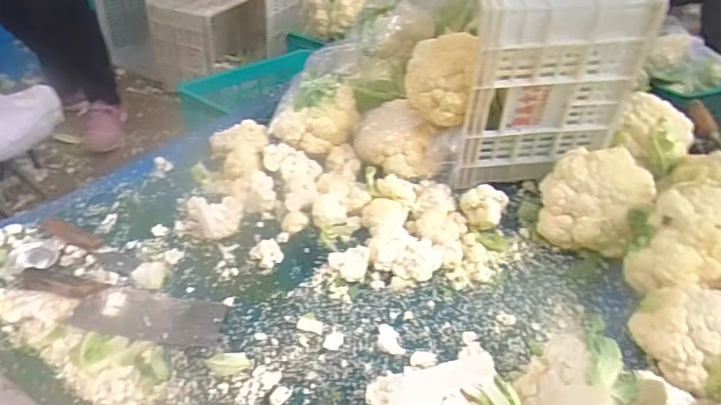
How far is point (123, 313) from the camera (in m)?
0.620
